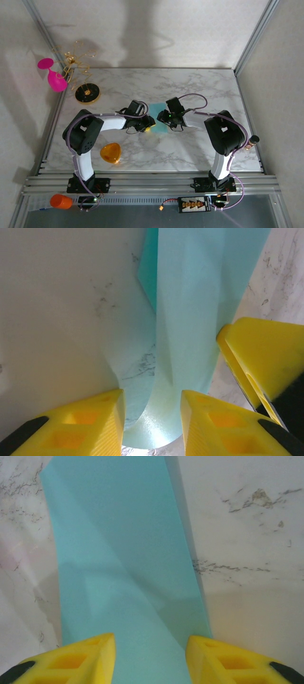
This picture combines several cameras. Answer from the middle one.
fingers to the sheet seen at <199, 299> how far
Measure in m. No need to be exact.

roughly 0.06 m

